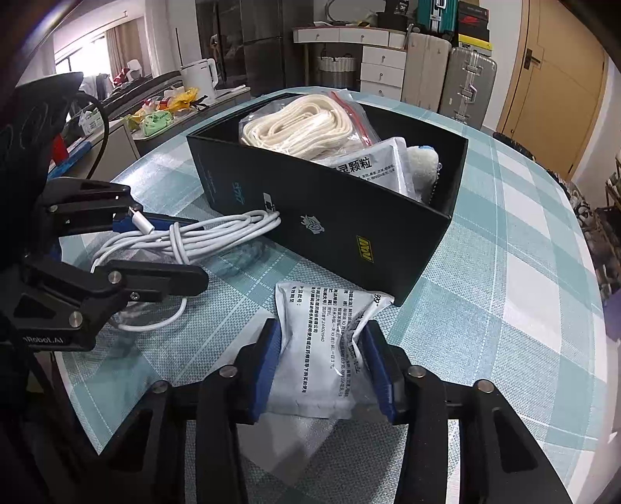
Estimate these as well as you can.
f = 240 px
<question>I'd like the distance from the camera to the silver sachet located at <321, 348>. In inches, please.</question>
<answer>The silver sachet located at <321, 348> sits about 4.5 inches away.</answer>
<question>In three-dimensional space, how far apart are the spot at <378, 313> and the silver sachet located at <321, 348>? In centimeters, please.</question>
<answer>approx 4.1 centimeters</answer>
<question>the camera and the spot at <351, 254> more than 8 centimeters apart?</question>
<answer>yes</answer>
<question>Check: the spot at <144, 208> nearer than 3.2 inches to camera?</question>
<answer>no</answer>
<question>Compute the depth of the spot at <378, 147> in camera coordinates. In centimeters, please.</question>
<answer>Approximately 13.0 centimeters.</answer>
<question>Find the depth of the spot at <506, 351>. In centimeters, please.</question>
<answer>That's 11.4 centimeters.</answer>
